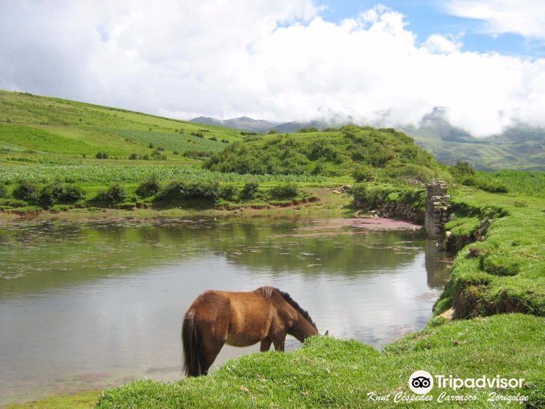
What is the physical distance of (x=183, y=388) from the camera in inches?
288

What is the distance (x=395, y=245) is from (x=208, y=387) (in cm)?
2690

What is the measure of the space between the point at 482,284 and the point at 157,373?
30.1 ft

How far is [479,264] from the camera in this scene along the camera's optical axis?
48.5ft

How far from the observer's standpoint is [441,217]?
3353cm

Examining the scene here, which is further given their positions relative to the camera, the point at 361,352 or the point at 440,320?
the point at 440,320

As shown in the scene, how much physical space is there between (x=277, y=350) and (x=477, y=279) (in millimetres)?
6455

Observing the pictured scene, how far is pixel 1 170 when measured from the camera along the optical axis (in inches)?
2539

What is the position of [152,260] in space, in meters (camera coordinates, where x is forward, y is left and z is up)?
(28.69, 7.30, -3.37)

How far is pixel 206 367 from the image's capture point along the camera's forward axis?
382 inches

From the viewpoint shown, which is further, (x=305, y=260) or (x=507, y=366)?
(x=305, y=260)

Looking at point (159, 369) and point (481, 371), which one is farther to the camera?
point (159, 369)

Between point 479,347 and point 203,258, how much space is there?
72.7 ft

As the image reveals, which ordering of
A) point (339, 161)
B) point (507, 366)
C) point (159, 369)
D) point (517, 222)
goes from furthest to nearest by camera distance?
point (339, 161)
point (517, 222)
point (159, 369)
point (507, 366)

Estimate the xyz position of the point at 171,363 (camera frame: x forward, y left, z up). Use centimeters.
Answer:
(1338, 287, -451)

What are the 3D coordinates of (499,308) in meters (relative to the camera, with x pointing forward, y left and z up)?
(11.37, -5.45, -2.50)

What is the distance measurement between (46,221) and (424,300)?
39.4 m

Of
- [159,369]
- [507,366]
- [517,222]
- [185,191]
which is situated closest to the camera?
[507,366]

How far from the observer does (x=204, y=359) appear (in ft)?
31.8

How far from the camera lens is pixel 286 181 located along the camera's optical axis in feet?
204

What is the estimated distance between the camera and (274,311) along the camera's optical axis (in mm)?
10969

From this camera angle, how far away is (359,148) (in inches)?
3081

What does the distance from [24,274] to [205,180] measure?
35.5 meters
